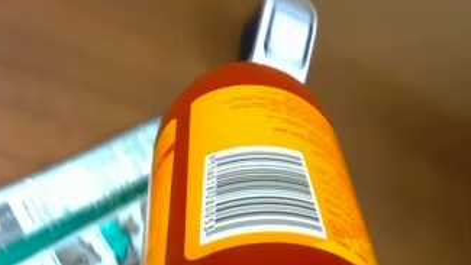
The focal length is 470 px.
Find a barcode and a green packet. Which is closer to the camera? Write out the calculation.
Barcode: at (258, 193), depth: about 8.4 cm
Green packet: at (42, 239), depth: about 43.9 cm
Comparison: 8.4 < 43.9
Closer: barcode
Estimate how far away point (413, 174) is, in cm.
81.5
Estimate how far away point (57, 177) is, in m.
0.47
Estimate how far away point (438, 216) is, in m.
0.82
